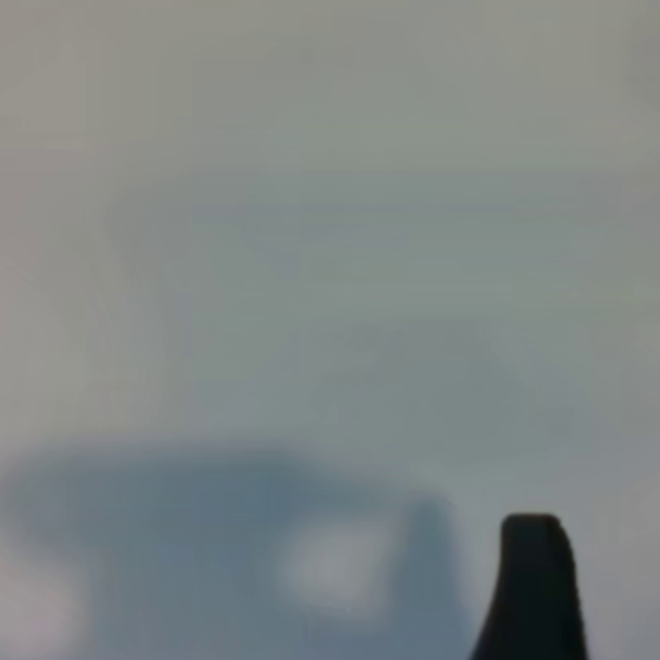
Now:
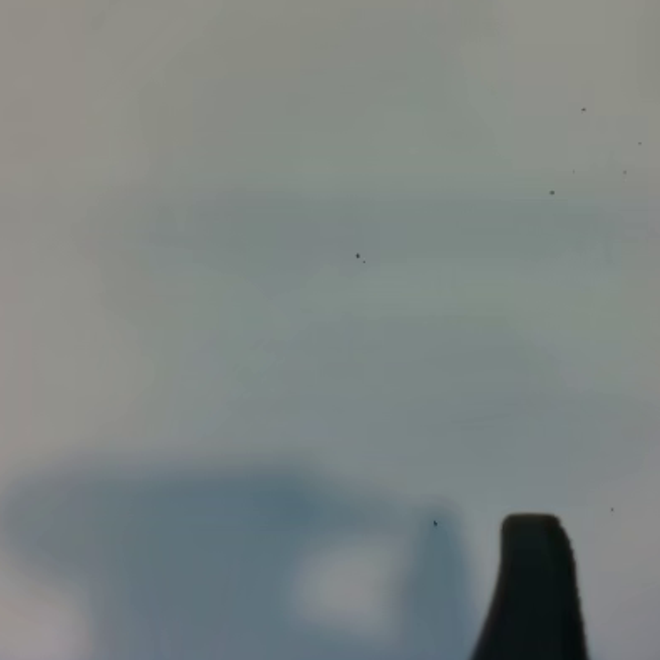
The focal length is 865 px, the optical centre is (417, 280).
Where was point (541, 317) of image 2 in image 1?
[520, 317]
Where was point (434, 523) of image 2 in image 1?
[425, 521]
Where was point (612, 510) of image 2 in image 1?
[594, 500]
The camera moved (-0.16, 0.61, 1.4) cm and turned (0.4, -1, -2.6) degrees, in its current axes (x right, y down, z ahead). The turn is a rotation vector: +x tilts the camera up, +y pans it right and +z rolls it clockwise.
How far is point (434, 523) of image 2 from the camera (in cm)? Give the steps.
Same point in image 1: (425, 521)
Lens distortion: small
With the camera's turn undone = (425, 521) rotated by (-0.4, 1, 2.6) degrees = (429, 528)
Disparity in x = 429 - 434 = -5 px, too small to triangulate
Estimated depth ≈ 34.3 cm
